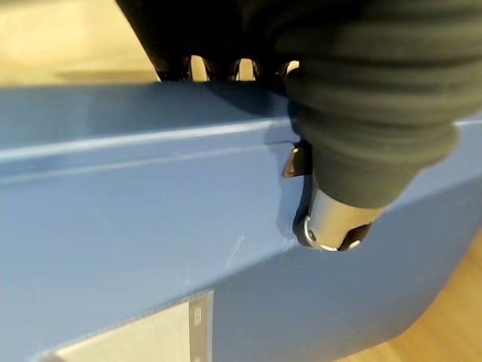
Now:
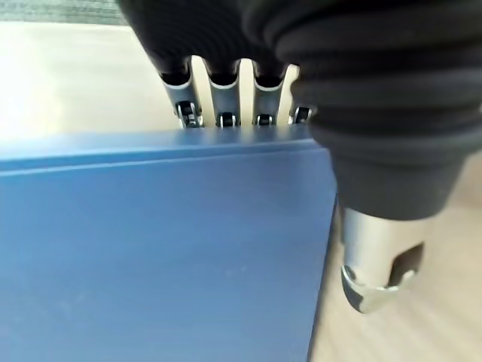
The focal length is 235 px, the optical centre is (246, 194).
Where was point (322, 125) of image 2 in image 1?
on the gripper
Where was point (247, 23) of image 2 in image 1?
on the gripper
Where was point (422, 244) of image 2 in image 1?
on the gripper
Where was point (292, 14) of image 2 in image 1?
on the gripper
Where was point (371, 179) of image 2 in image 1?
on the gripper
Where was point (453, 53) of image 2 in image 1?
on the gripper
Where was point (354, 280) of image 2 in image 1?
on the gripper
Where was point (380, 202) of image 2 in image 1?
on the gripper
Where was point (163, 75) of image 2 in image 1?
on the gripper
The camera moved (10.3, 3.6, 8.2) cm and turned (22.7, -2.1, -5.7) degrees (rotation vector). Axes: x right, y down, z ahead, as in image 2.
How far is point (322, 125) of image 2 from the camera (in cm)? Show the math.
In image 1: it moves with the camera, so can't triangulate
Depth by eye: about 6.3 cm
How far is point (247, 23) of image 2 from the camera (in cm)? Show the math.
In image 1: it moves with the camera, so can't triangulate
Depth by eye: about 5.6 cm
